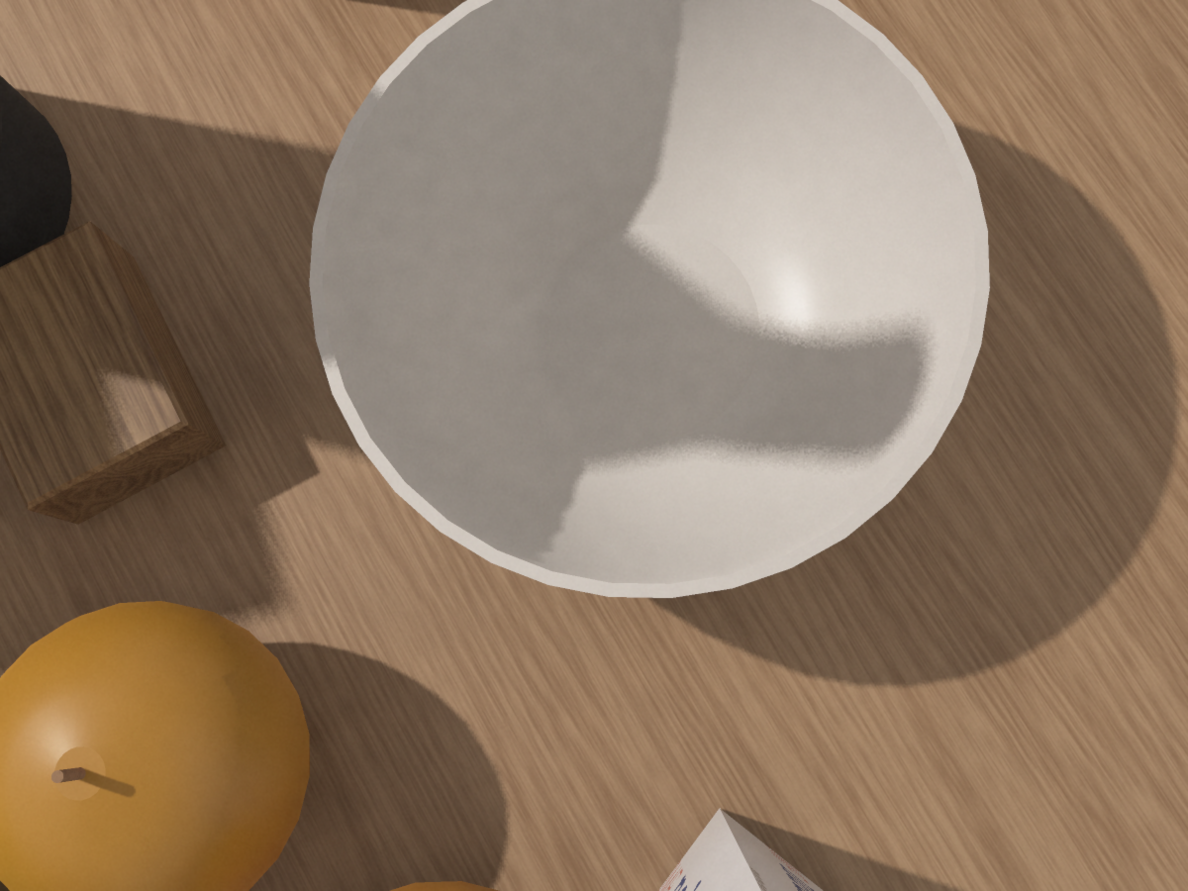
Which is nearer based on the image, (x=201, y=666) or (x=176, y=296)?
(x=201, y=666)

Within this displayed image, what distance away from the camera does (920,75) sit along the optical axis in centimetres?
29.5

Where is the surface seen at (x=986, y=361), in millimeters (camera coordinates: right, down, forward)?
(105, -22, 347)

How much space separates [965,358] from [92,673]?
20.0 centimetres

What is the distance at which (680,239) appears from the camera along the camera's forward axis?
35.4cm

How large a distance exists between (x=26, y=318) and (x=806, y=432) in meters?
0.20

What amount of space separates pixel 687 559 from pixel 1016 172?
0.484 feet

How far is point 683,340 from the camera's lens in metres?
0.35

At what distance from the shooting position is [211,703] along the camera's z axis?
281 mm

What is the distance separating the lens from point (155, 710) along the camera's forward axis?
0.28 meters

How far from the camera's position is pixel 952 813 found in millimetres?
326

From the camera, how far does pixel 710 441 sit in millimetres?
342

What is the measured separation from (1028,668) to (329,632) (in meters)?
0.18

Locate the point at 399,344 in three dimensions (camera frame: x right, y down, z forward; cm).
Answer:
(-4.9, -2.5, 32.5)

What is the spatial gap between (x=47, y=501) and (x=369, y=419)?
0.09 meters

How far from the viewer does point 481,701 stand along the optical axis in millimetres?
337

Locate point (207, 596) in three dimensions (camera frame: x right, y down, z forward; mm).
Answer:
(-103, 40, 346)

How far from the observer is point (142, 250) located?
0.36 m

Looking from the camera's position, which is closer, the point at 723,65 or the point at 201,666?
the point at 201,666

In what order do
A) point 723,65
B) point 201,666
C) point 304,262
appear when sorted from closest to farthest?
1. point 201,666
2. point 723,65
3. point 304,262

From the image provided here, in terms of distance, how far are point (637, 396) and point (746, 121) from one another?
77 mm

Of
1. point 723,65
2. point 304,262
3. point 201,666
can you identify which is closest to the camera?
point 201,666
